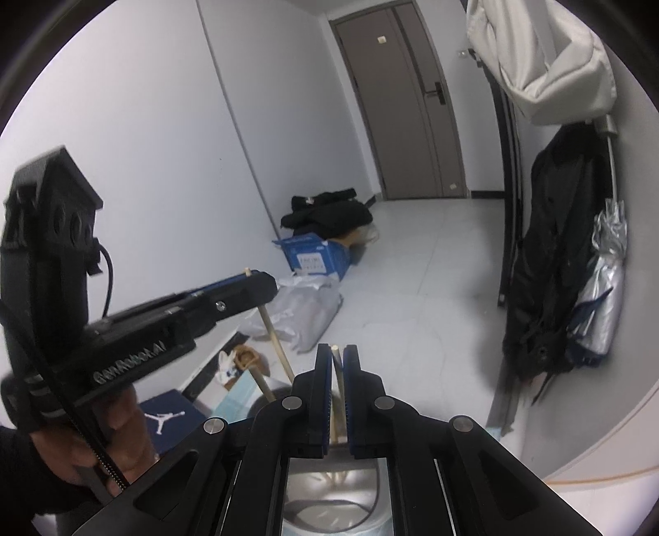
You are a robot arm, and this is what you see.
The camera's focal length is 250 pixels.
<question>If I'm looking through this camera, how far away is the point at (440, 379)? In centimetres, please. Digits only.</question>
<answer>76.0</answer>
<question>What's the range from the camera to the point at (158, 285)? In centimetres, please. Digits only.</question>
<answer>82.7</answer>
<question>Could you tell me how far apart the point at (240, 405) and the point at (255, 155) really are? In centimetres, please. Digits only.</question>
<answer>123.2</answer>
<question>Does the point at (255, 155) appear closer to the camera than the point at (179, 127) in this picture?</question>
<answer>nope</answer>
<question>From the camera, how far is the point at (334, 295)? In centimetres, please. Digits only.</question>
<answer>120.0</answer>
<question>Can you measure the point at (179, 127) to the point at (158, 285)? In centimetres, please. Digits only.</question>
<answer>68.9</answer>
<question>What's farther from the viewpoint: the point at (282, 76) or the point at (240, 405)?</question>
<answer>point at (282, 76)</answer>
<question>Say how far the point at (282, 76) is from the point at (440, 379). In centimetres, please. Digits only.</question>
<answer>190.5</answer>
